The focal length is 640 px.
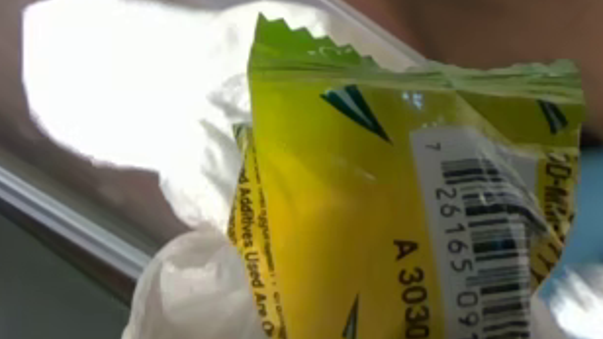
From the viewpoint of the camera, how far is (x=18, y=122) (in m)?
0.35

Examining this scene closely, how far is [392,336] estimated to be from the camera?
2.59 inches

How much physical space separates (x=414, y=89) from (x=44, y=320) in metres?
0.31

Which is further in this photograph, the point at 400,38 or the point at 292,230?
the point at 400,38

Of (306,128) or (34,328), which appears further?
(34,328)

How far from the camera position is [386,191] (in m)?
0.07

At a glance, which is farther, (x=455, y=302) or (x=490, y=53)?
(x=490, y=53)

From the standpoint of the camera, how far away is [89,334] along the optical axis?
13.06 inches

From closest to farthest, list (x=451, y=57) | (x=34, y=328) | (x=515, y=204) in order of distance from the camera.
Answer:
(x=515, y=204), (x=34, y=328), (x=451, y=57)

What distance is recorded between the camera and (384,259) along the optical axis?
0.215ft

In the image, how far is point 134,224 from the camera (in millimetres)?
340

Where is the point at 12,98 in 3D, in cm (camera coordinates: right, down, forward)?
(-14.1, -3.6, 34.9)

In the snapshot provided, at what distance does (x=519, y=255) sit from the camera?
63 millimetres

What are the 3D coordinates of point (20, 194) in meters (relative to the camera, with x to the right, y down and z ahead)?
(-0.132, 0.011, 0.339)

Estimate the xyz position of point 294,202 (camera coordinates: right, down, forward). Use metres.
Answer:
(0.000, 0.004, 0.070)

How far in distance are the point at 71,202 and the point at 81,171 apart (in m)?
0.02

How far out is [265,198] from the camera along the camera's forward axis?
0.241 feet

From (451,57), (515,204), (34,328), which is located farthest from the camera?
(451,57)

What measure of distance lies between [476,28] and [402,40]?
0.05 m

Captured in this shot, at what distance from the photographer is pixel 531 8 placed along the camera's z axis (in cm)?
37.9

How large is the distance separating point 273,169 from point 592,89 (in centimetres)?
35.6
